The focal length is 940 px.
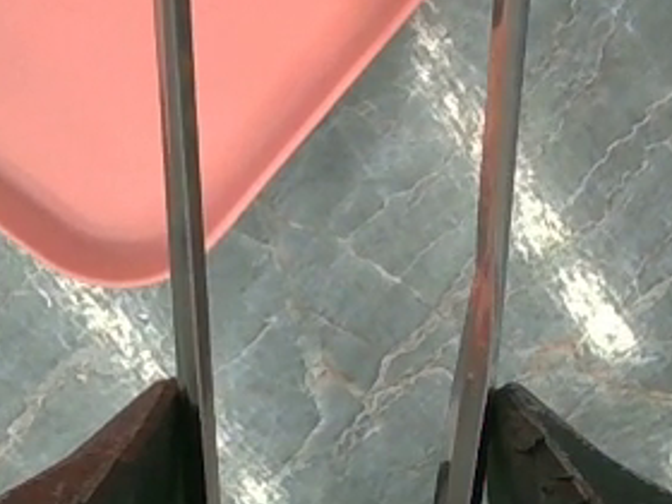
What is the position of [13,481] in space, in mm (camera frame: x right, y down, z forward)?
(-105, 75, 304)

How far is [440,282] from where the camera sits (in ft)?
0.937

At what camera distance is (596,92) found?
26.9cm

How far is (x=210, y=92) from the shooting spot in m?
0.263

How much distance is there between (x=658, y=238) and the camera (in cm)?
28.3

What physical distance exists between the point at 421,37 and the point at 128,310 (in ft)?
0.389

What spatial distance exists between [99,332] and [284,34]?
0.106 meters

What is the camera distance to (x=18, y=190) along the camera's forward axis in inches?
10.65

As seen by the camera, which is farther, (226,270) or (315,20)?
(226,270)

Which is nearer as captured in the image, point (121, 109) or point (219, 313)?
point (121, 109)

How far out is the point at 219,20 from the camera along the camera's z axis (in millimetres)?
257

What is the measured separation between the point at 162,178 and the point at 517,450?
173 mm

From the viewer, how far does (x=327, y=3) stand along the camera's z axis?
0.840ft

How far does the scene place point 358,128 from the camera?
27.0 cm

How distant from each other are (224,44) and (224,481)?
140mm

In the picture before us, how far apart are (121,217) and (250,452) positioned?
87 mm

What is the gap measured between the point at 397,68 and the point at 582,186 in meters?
0.065

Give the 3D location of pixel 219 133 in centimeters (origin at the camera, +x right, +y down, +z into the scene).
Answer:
(-3.3, -3.3, 26.6)

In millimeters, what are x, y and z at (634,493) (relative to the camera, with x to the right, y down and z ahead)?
(31, 25, 97)

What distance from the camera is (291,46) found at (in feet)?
0.852
